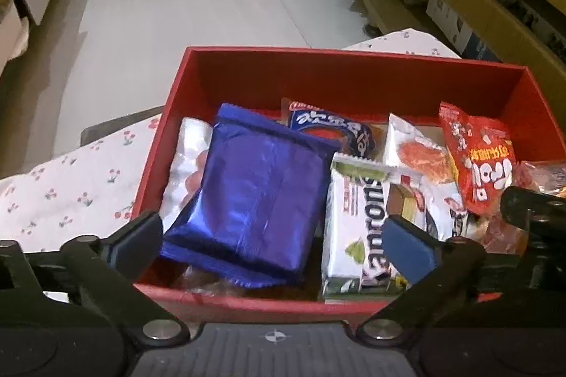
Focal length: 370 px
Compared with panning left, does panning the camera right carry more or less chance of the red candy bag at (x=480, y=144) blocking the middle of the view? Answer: More
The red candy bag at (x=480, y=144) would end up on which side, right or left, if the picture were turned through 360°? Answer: Right
